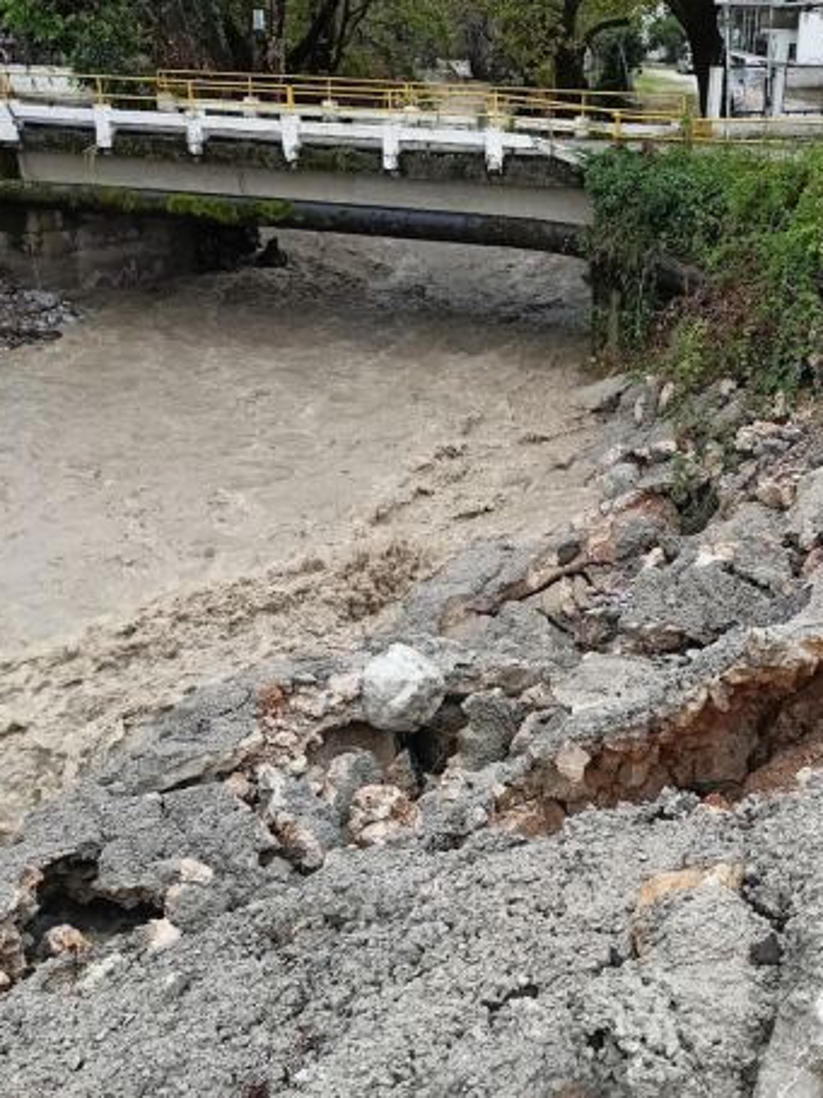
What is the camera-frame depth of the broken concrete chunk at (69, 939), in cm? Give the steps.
Edges: (41, 945), (90, 945)
Actual size parallel to the image plane ≈ 28.9 cm
Size in the image = 90 - 41 = 49 px
Focal length ≈ 1210 px
Depth = focal length · actual size / size in the image = 1210 · 28.9 / 49 = 713.7 cm
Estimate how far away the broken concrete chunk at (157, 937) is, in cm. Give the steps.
Edges: (140, 947), (179, 928)
Actual size parallel to the image plane ≈ 24.9 cm
Size in the image = √((179 - 140)² + (947 - 928)²) = 43 px
Depth = focal length · actual size / size in the image = 1210 · 24.9 / 43 = 700.7 cm
